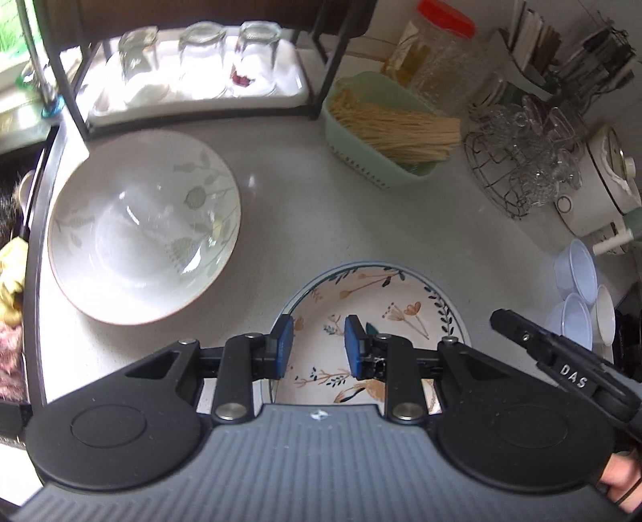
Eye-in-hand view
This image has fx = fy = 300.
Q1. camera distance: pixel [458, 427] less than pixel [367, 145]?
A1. Yes.

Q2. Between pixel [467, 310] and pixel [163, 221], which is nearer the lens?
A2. Pixel [163, 221], by the look of it.

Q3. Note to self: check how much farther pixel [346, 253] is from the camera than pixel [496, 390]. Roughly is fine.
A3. It's 24 cm farther away.

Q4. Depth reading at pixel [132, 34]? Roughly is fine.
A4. Depth: 21 cm.

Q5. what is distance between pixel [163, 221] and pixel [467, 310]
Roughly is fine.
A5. That's roughly 34 cm.

